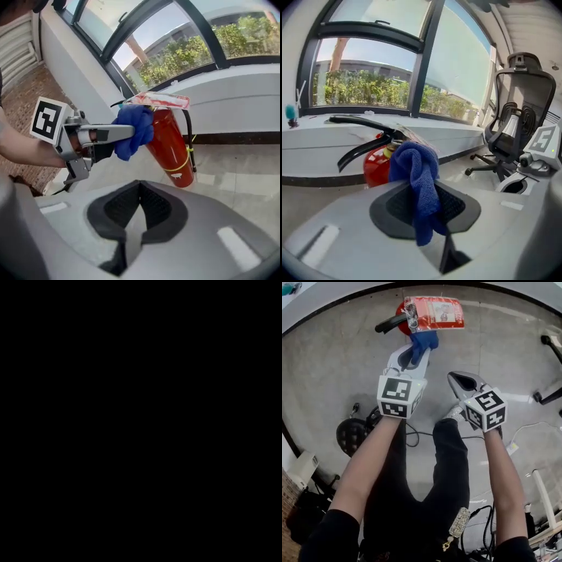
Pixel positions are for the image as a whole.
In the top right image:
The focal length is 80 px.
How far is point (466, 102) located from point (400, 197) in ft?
4.944

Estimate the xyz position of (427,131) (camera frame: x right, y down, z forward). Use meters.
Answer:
(0.034, -0.055, 0.533)

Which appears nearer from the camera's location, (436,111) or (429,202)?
(429,202)

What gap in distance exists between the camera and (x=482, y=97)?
1.409 metres

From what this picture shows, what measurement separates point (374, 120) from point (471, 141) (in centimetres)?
111.8

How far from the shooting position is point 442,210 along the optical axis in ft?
0.235

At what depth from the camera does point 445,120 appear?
3.306 ft

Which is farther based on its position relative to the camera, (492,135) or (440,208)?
(492,135)

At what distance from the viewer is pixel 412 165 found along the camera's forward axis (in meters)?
0.087

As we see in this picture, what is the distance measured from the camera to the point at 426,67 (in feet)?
1.835

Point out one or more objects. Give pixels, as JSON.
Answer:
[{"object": "extinguisher", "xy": [374, 165]}]

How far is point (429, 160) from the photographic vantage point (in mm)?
92

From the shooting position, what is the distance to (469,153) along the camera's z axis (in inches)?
45.87

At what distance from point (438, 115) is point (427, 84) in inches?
14.07

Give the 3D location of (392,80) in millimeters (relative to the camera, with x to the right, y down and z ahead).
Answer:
(-252, -508, 584)

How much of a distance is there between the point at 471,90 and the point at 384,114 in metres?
1.373

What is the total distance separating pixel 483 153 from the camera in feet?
4.294

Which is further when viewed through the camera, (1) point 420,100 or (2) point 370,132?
(1) point 420,100
